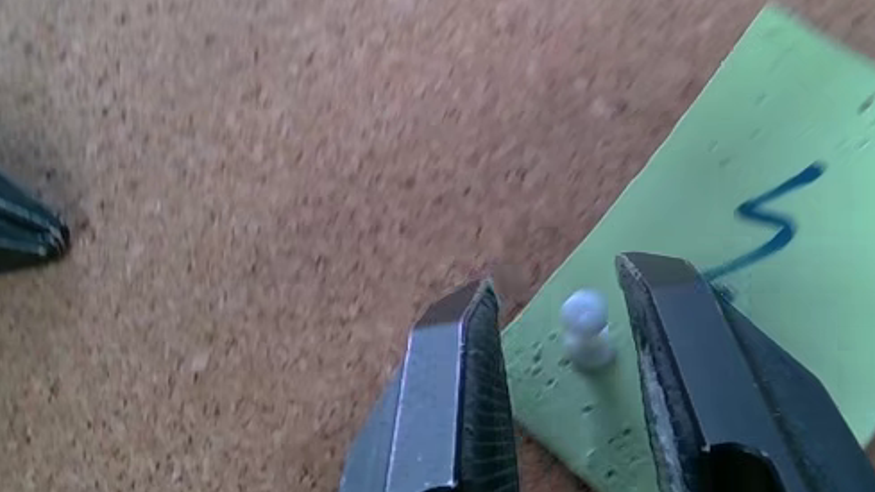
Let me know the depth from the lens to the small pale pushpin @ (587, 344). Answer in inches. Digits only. 4.6
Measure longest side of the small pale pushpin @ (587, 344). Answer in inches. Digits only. 0.5
